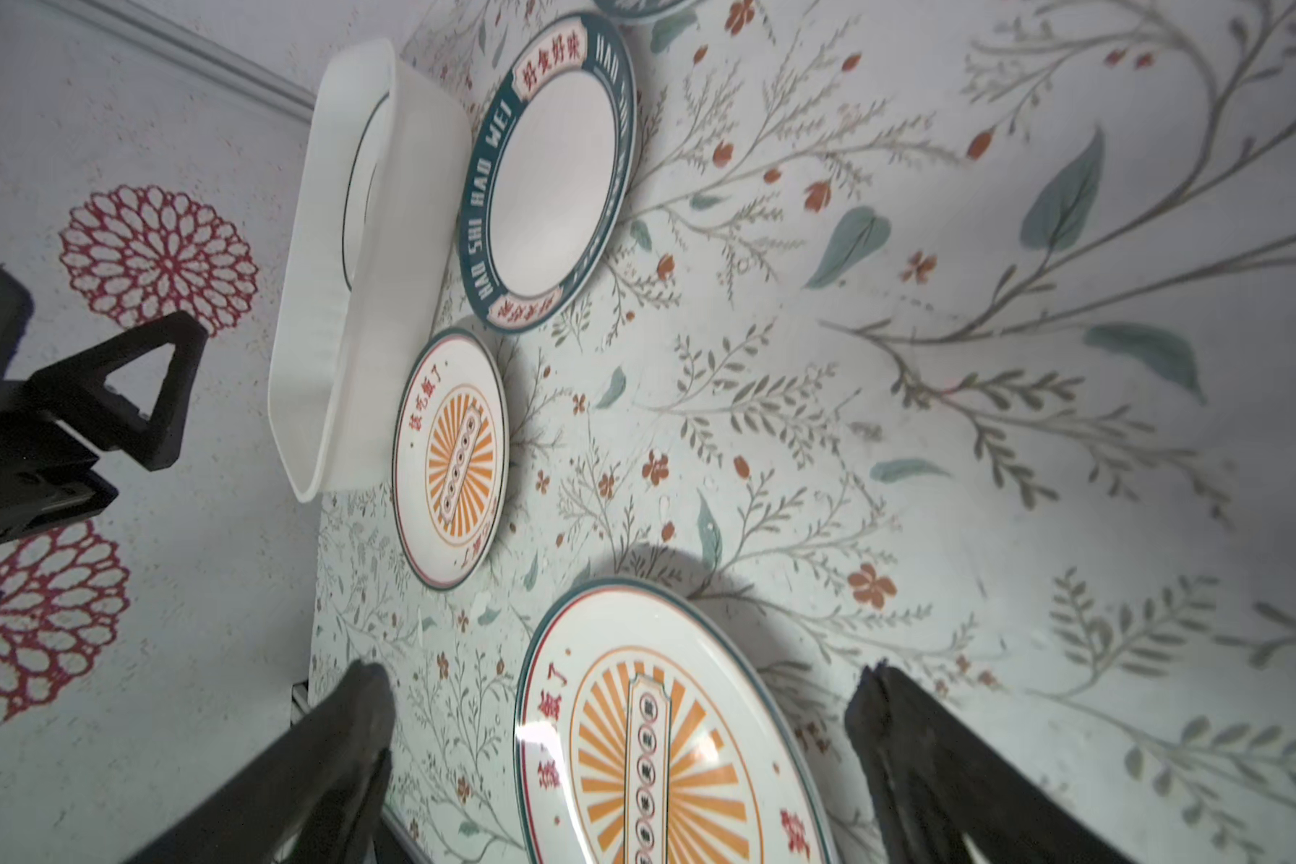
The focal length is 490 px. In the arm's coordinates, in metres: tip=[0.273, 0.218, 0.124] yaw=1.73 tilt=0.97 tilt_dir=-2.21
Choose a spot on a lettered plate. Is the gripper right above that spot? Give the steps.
Lettered plate: at (452, 422)
Where the gripper would land: (850, 607)
Error right in the picture ≈ -0.288 m
Error up in the picture ≈ 0.093 m
Picture right, in the arm's axes = (cos(yaw), sin(yaw)) = (cos(1.73), sin(1.73)) = (-0.159, 0.987)
Picture up, in the arm's axes = (-sin(yaw), cos(yaw)) = (-0.987, -0.159)
Move = error right × picture right + error up × picture up = -0.288 × (-0.159, 0.987) + 0.093 × (-0.987, -0.159) = (-0.046, -0.299) m
Target = tip + move = (0.273, 0.218) + (-0.046, -0.299) = (0.227, -0.081) m
Length of the move = √((-0.046)² + (-0.299)²) = 0.303 m
Lined up (within 0.02 m)? 0.303 ≥ 0.02, so no
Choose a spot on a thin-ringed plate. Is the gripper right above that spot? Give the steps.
Thin-ringed plate: at (659, 766)
Where the gripper would land: (850, 607)
Error right in the picture ≈ -0.088 m
Error up in the picture ≈ -0.075 m
Picture right, in the arm's axes = (cos(yaw), sin(yaw)) = (cos(1.73), sin(1.73)) = (-0.159, 0.987)
Picture up, in the arm's axes = (-sin(yaw), cos(yaw)) = (-0.987, -0.159)
Move = error right × picture right + error up × picture up = -0.088 × (-0.159, 0.987) + (-0.075) × (-0.987, -0.159) = (0.088, -0.075) m
Target = tip + move = (0.273, 0.218) + (0.088, -0.075) = (0.361, 0.143) m
Length of the move = √(0.088² + (-0.075)²) = 0.116 m
Lined up (within 0.02 m)? 0.116 ≥ 0.02, so no
